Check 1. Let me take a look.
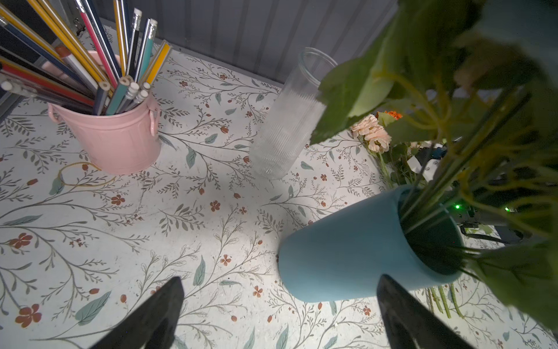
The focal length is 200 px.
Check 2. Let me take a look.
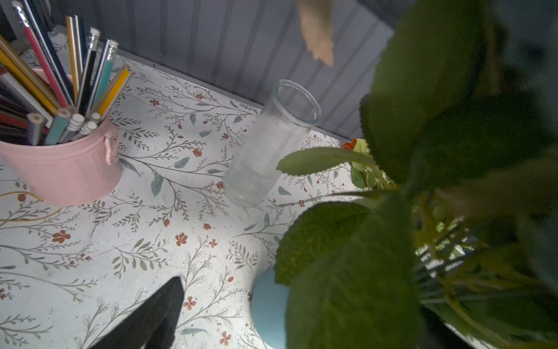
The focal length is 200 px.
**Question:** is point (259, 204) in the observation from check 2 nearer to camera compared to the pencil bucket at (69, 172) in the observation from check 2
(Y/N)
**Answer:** N.

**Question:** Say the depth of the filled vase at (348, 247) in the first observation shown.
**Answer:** 17.8 centimetres.

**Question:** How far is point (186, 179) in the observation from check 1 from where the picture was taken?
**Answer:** 31.7 centimetres.

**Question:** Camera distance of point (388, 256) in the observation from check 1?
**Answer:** 14.6 centimetres.

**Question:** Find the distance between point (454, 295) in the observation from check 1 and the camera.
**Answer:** 41.3 centimetres.

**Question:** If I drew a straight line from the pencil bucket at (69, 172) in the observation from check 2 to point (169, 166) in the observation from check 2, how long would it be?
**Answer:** 13.1 centimetres.

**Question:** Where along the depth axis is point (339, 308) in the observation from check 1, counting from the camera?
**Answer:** 31.3 centimetres.

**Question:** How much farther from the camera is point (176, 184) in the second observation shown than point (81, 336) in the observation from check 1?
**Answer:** 11.9 centimetres.

